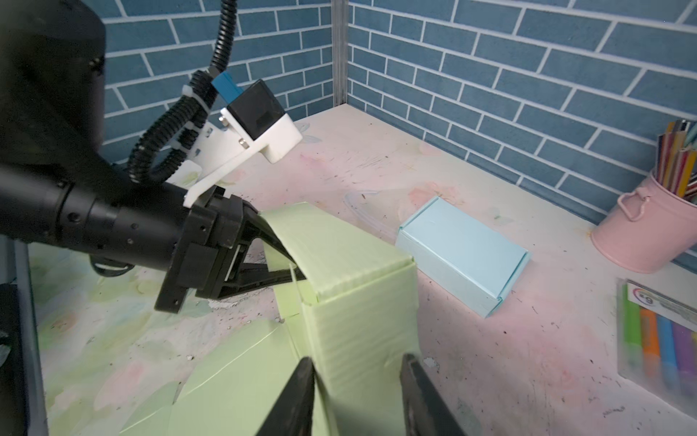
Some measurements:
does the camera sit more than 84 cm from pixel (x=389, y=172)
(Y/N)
N
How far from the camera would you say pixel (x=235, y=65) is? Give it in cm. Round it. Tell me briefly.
Pixel (x=235, y=65) sits about 56 cm away.
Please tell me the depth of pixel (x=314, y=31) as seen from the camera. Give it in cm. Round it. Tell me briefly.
About 65 cm from the camera.
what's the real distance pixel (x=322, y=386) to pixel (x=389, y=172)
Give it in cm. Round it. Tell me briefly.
Around 48 cm.
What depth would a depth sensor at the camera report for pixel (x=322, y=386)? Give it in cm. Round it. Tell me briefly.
Estimated at 9 cm.
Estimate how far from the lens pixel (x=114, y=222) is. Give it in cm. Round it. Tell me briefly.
Depth: 14 cm.
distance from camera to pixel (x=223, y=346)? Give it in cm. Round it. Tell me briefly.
It's roughly 28 cm from the lens.
